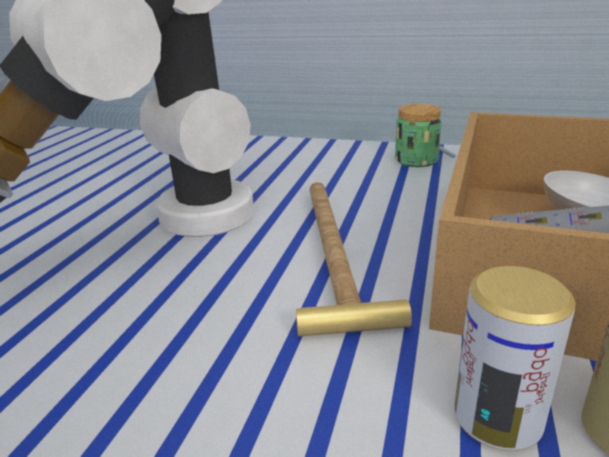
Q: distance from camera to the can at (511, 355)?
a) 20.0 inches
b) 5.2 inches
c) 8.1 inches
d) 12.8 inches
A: d
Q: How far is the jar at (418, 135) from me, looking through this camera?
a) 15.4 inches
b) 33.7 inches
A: b
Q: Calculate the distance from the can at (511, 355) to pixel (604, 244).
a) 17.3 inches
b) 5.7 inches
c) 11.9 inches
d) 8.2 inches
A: b
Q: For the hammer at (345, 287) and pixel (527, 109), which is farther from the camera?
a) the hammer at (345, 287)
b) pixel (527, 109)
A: b
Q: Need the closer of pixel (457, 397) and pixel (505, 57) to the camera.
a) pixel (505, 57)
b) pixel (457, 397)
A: b
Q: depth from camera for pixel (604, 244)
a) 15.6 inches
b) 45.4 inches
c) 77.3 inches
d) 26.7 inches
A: a
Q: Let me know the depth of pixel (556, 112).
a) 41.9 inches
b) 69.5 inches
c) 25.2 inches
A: a
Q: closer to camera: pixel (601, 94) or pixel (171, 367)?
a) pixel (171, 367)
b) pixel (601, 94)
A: a
